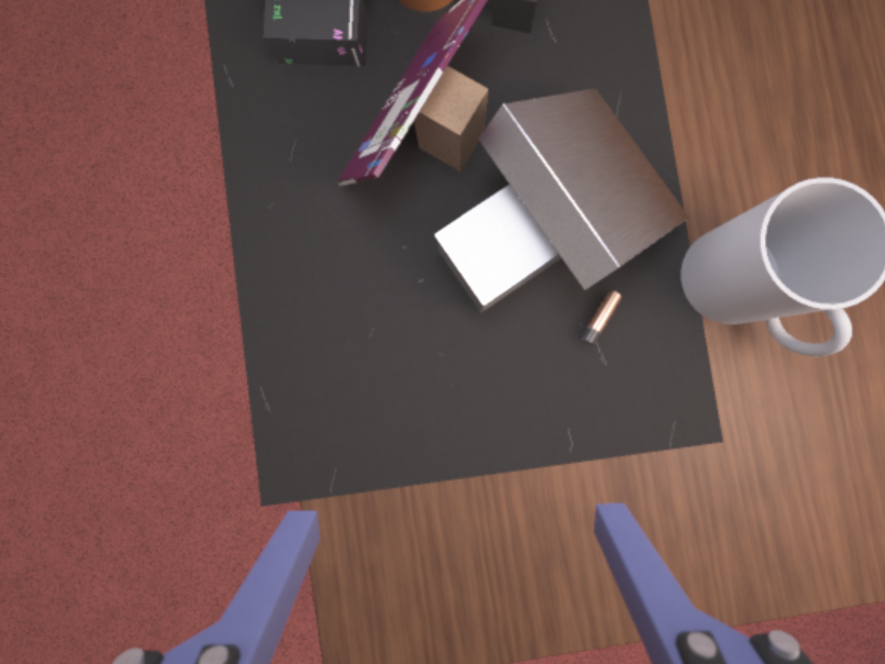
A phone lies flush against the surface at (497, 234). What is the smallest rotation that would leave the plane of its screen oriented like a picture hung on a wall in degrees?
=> 90
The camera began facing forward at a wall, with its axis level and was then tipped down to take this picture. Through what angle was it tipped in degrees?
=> 85
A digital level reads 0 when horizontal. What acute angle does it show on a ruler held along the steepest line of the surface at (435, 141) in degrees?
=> 90
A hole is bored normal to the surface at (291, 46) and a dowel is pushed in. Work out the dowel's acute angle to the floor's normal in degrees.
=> 89
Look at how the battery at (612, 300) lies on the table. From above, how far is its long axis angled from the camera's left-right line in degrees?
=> 59
